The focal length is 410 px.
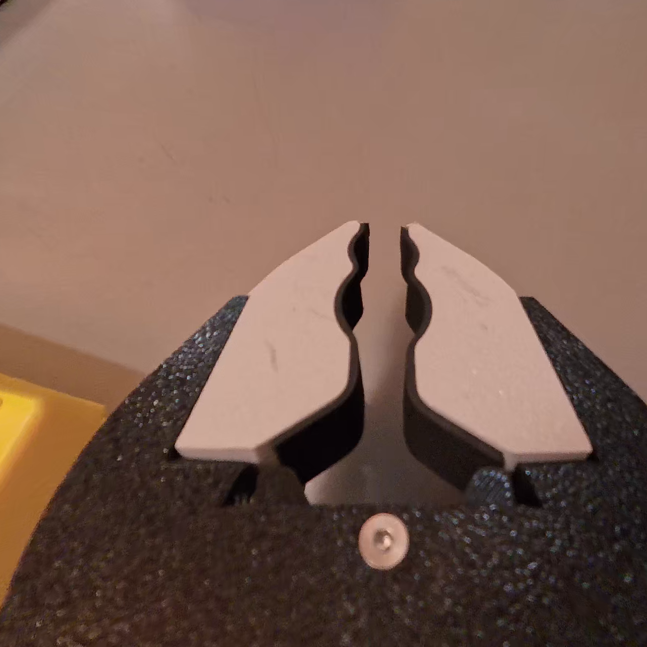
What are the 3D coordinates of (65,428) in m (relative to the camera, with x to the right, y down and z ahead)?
(-0.080, 0.031, 0.152)

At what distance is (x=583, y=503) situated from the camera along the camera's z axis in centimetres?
5.6

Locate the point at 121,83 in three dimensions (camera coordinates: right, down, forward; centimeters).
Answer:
(-13.6, -16.7, 28.3)

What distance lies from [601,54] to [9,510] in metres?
0.313

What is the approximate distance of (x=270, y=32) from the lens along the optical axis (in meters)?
0.262

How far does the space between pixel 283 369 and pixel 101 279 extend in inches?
7.10

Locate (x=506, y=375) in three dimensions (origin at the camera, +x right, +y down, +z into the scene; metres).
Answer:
(0.034, 0.009, 0.073)

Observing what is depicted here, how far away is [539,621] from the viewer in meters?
0.045

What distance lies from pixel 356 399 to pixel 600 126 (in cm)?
19.2

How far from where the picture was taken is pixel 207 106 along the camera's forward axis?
0.251 meters

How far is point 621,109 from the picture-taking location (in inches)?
6.62

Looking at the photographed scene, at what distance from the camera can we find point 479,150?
0.606 feet

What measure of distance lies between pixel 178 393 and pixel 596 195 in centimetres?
18.2

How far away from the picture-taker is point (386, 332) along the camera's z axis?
17.0 centimetres

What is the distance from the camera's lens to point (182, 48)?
0.920 feet

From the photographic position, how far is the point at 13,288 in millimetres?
239

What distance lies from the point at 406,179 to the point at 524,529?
17.2cm
